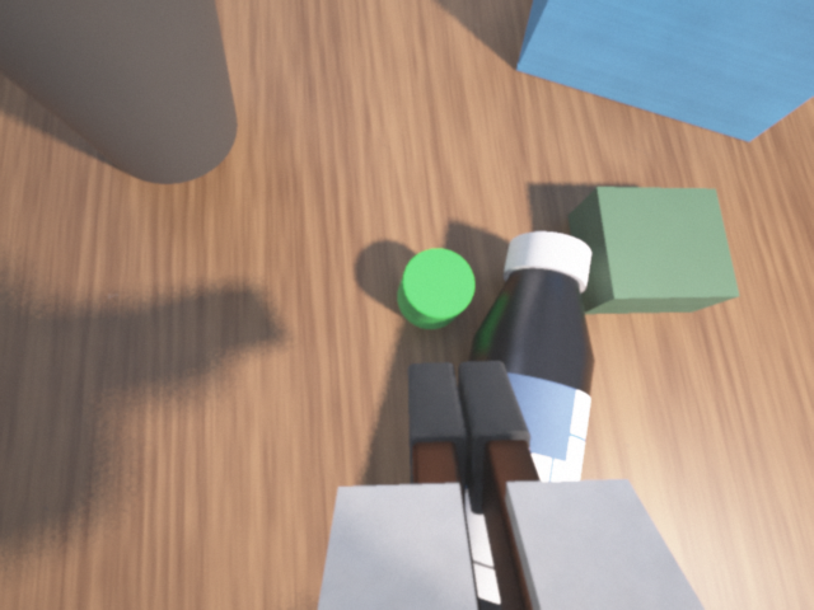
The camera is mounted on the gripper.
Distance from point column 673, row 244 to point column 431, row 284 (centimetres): 9.5
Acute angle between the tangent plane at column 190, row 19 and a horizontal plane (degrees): 83
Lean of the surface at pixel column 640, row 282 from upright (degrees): 90
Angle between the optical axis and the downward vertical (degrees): 16
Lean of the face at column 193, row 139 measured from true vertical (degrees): 6
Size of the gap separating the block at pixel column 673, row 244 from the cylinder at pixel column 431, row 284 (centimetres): 5.1
